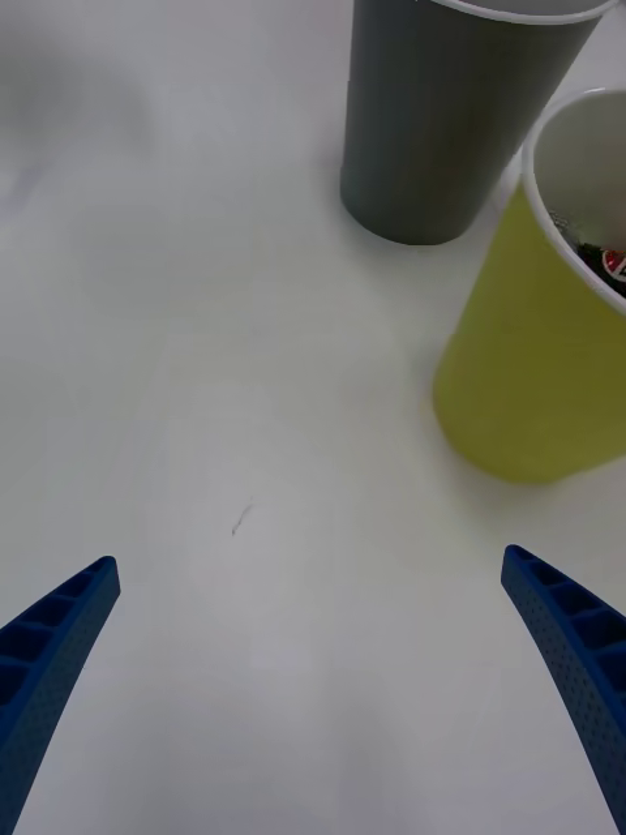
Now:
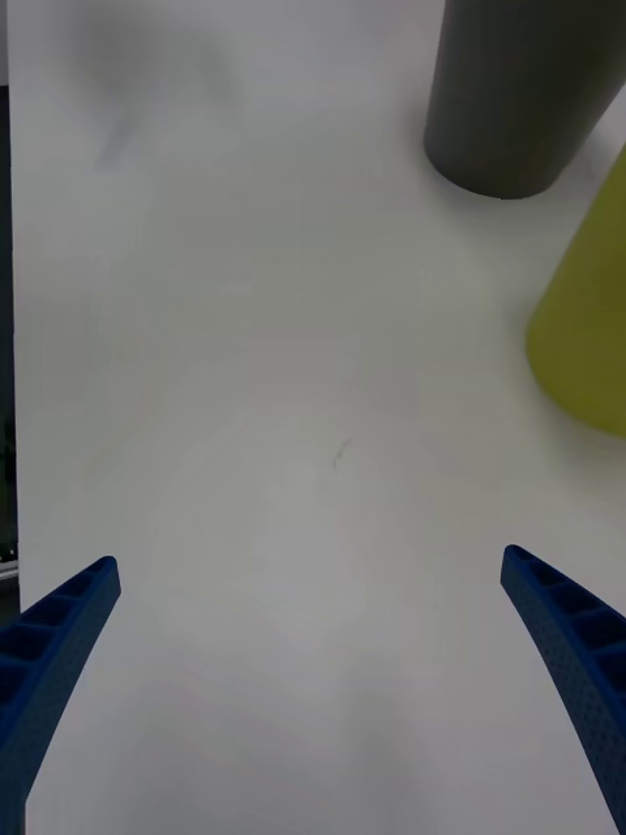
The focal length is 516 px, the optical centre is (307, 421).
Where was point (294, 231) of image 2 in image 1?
[202, 279]
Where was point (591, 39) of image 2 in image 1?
[478, 105]
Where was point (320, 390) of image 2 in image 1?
[223, 448]
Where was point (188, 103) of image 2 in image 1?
[97, 144]
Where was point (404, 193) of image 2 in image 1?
[317, 238]
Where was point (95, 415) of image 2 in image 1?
out of view
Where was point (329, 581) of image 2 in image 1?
[227, 650]
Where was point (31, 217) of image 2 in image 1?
out of view
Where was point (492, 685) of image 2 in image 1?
[391, 750]
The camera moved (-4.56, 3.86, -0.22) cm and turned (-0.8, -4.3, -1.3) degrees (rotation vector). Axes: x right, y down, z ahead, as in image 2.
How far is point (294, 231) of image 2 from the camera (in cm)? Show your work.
Match in image 1: (202, 279)
Lens distortion: small
Corrected for the turn = (202, 279) rotated by (0.8, 4.3, 1.3) degrees = (245, 271)
Shift in x = 245 − 294 = -49 px
Pixels from centre = 245 − 307 = -62 px
Depth = (focal length × move right − pixels from centre × move ahead) ÷ shift = (516 × (-4.56) − (-62) × (-0.22)) ÷ (-49) = (-2352.96 − 13.64) ÷ (-49) = -2366.6 ÷ (-49) = 48.3 cm
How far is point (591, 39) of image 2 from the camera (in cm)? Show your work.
Match in image 1: (478, 105)
Lens distortion: small
Corrected for the turn = (478, 105) rotated by (0.8, 4.3, 1.3) degrees = (531, 90)
Shift in x = 531 − 591 = -60 px
Pixels from centre = 531 − 307 = 224 px
Depth = (focal length × move right − pixels from centre × move ahead) ÷ shift = (516 × (-4.56) − 224 × (-0.22)) ÷ (-60) = (-2352.96 − (-49.28)) ÷ (-60) = -2303.68 ÷ (-60) = 38.4 cm
